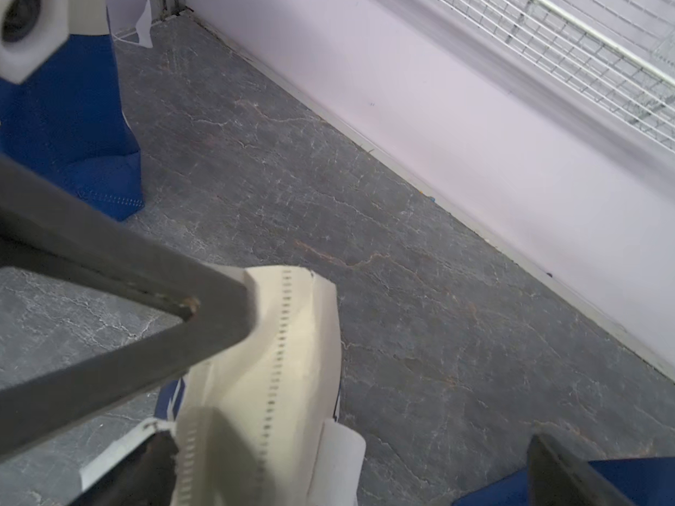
Depth reading at the surface at <68, 478>? In centimetres, please.

30.2 centimetres.

The surface at <544, 302> vs the surface at <199, 245>: how much deeper into the scene is the first? In centimetres, please.

7.5 centimetres.

Which is at a greater distance from the camera, the surface at <547, 443> or the surface at <601, 142>?

The surface at <601, 142>.

